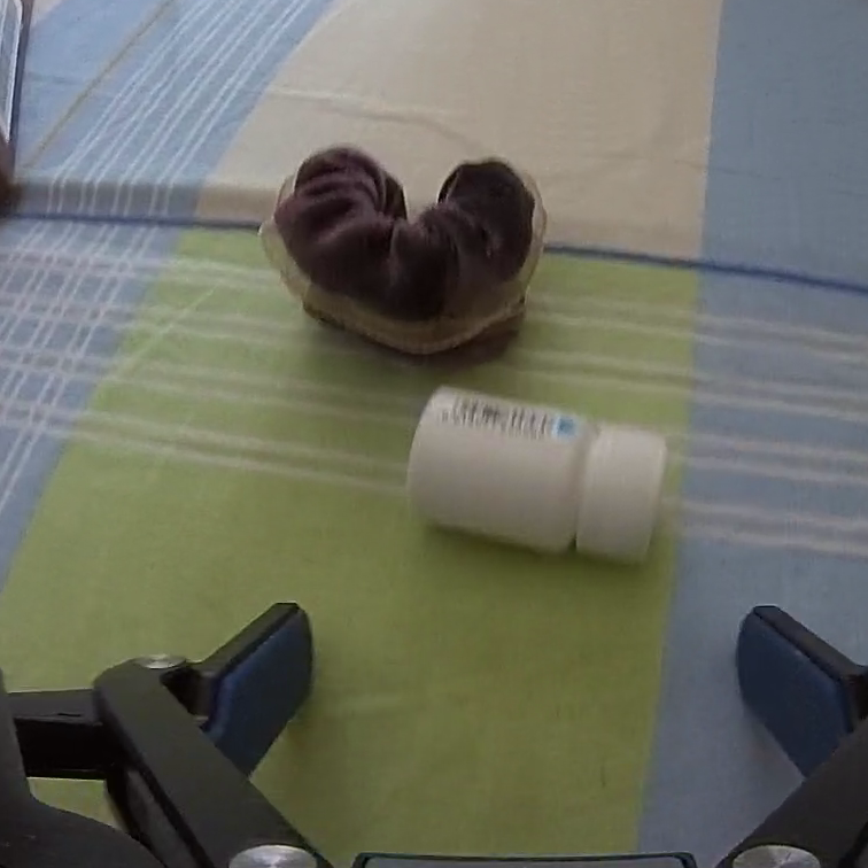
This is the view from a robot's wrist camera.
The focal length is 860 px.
[request] Would a 1.1 centimetres slot accommodate the white bottle widthwise? True or false?
[reply] false
[request] Camera-to-white bottle range (centimeters)? No need to be exact. Write numbers in words.
[reply] sixteen centimetres
[request] i need the depth for the dark purple scrunchie
[centimeters] No need to be exact. Write numbers in words.
[reply] seventeen centimetres
[request] Okay, and how long is the white bottle (centimeters)? No need to be exact. Write numbers in words.
[reply] five centimetres
[request] Kindly provide the distance between the white bottle at pixel 516,472 and the dark purple scrunchie at pixel 343,229. [centimeters] No need to be exact. Write numbers in words.
[reply] six centimetres
